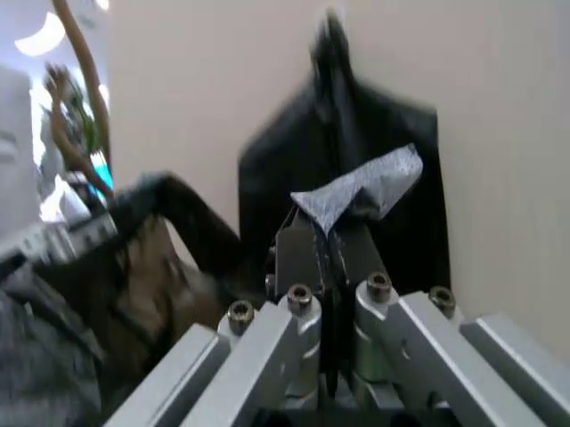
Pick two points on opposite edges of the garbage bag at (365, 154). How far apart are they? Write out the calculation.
Physical size: about 30.4 cm
Edges: (238, 161), (438, 151)
Apparent size = sqrt((438 - 238)^2 + (161 - 151)^2) = 200 px
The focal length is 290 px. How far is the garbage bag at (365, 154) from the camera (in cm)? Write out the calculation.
Depth = focal length * physical size / apparent size = 290 * 30.4 / 200 = 44.1 cm
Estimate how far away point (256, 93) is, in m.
0.543
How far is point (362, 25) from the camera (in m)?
0.469
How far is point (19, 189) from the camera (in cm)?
104.9
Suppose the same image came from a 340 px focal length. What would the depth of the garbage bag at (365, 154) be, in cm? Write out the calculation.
Depth = focal length * physical size / apparent size = 340 * 30.4 / 200 = 51.7 cm
